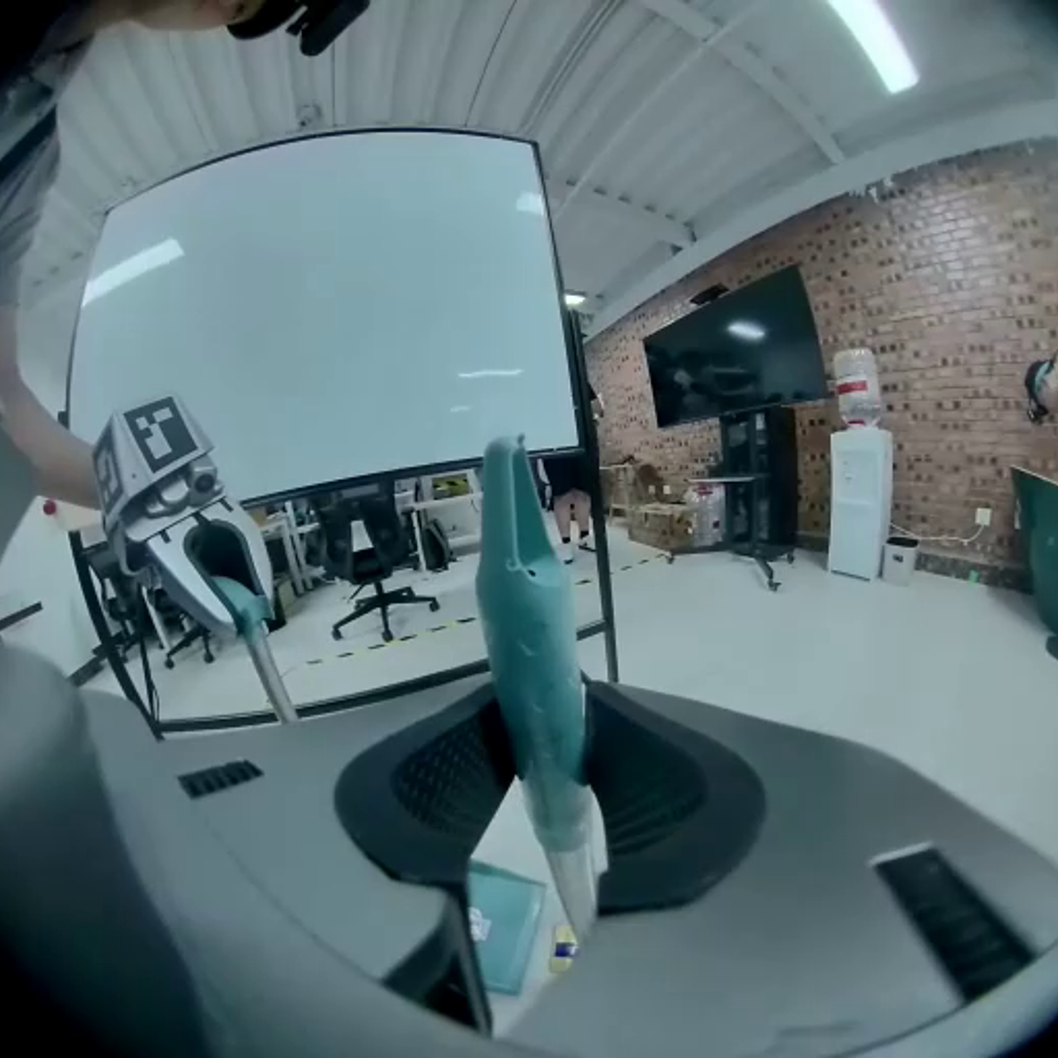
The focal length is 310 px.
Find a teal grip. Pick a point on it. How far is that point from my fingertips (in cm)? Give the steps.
Where the fingertips would meet: pixel (539, 672), depth ~ 10.7 cm
Teal grip: pixel (521, 585), depth ~ 7.4 cm
Forward = object depth - fingertip depth = 7.4 - 10.7 = -3.3 cm
Right of the fingertips ~ -0.2 cm
Down from the fingertips ~ -3.9 cm
Distance = sqrt(forward**2 + right**2 + down**2) = sqrt((-3.3)**2 + (-0.2)**2 + (-3.9)**2) = 5.1 cm
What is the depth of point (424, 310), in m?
0.50
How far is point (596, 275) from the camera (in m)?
2.80
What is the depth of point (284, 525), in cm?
217.8
